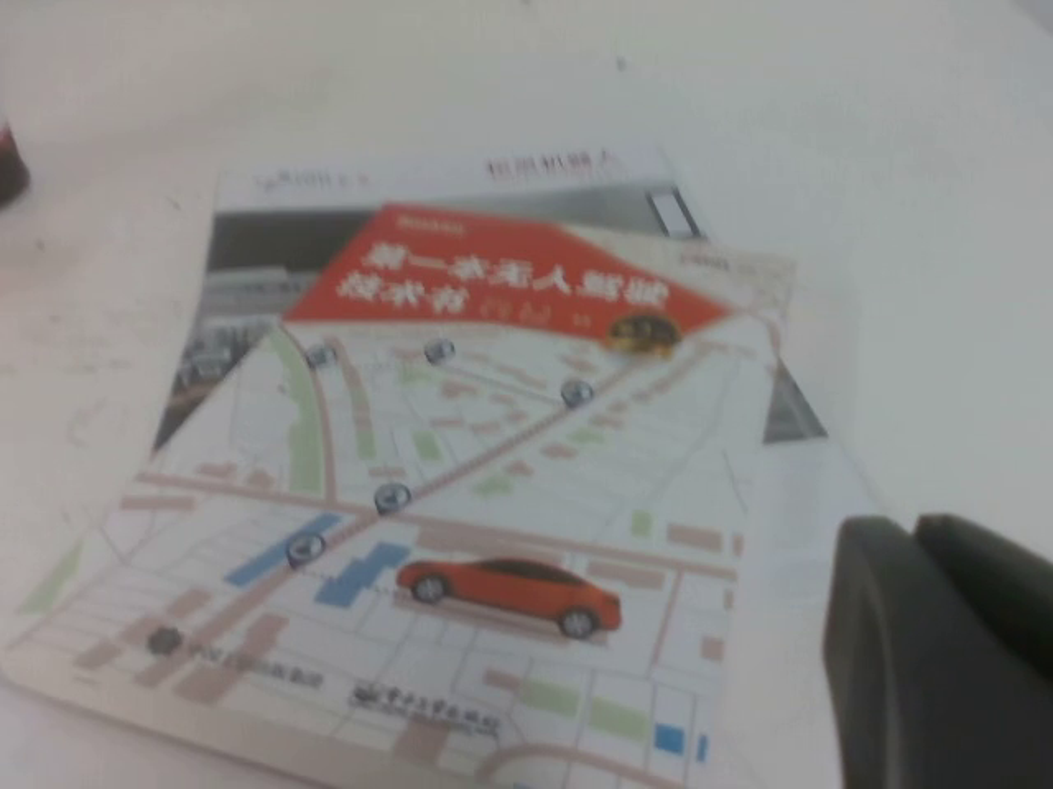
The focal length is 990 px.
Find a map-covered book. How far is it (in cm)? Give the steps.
Pixel: (433, 549)
Endpoints: (158, 452), (742, 552)
Size in pixels = √((742 - 158)² + (552 - 452)²) = 592 px
Real size ≈ 18.6 cm
Depth = focal length · real size / size in pixels = 990 · 18.6 / 592 = 31.1 cm
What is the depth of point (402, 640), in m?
0.259
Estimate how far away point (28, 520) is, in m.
0.308
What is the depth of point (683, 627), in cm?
26.4
